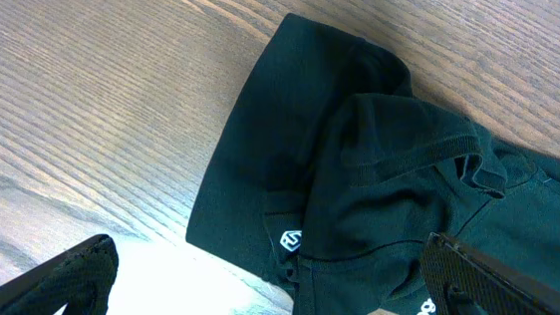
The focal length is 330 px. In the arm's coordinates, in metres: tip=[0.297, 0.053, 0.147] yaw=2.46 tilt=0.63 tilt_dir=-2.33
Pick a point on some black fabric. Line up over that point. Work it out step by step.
Black fabric: at (309, 159)
Going straight down, the gripper lands at: (256, 215)
Gap right in the picture ≈ 0.041 m
Gap up in the picture ≈ 0.043 m
Picture right, in the arm's axes = (cos(yaw), sin(yaw)) = (cos(2.46), sin(2.46)) = (-0.777, 0.630)
Picture up, in the arm's axes = (-sin(yaw), cos(yaw)) = (-0.630, -0.777)
Move = gap right × picture right + gap up × picture up = 0.041 × (-0.777, 0.630) + 0.043 × (-0.630, -0.777) = (-0.059, -0.008) m
Target = tip + move = (0.297, 0.053) + (-0.059, -0.008) = (0.238, 0.045) m
Distance to move = √((-0.059)² + (-0.008)²) = 0.060 m
Lined up before moving (within 0.02 m)? 0.060 ≥ 0.02, so no
